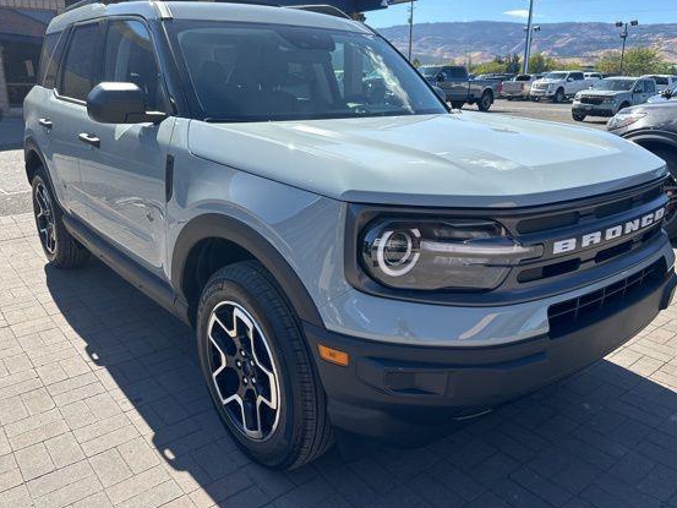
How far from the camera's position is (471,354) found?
5.92ft

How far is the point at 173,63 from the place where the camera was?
279 centimetres

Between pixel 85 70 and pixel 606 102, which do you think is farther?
pixel 606 102

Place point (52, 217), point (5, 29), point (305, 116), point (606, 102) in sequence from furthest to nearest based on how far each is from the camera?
point (606, 102) → point (5, 29) → point (52, 217) → point (305, 116)

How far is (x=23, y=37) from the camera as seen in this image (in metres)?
15.3

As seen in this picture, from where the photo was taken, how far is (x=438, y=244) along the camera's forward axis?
1.82 m

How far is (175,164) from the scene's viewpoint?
2.63 meters

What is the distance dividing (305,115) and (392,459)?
1697mm

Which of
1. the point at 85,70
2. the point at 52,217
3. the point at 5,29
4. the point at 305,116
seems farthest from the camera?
the point at 5,29

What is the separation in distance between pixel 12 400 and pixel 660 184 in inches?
132

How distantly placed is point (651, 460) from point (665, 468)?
6cm

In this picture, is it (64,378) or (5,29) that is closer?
(64,378)

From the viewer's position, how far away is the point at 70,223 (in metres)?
4.28

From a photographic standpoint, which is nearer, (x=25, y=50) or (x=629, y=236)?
(x=629, y=236)

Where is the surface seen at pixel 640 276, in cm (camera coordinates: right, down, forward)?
(127, 9, 240)

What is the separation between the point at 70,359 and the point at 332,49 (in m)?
2.43

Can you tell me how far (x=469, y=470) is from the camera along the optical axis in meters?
2.54

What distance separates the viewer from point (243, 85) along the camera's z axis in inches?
114

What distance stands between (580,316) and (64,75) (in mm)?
3810

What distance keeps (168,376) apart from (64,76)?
2.36 meters

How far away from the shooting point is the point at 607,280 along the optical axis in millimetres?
2151

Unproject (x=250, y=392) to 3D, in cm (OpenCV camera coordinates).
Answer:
(-38, 59, 247)

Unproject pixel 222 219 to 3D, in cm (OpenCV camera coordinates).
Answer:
(-47, -14, 235)
